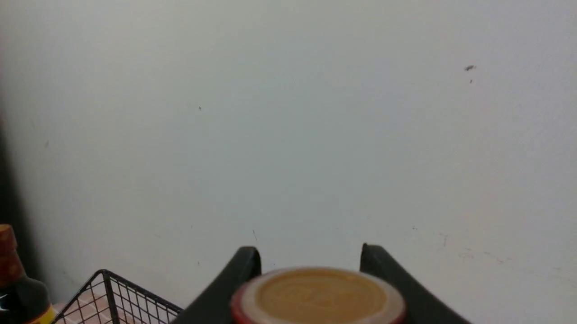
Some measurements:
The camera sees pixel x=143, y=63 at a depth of 471 mm.
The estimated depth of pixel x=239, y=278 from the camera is 94 mm.
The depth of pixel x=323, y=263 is 389 mm.
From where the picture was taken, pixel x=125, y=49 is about 484 mm away.
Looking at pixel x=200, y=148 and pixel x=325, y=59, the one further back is pixel x=200, y=148.
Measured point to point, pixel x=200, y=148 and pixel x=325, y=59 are 193 mm apart.
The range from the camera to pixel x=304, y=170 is 373 mm.
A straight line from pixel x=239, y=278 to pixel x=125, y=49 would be 464 mm long.
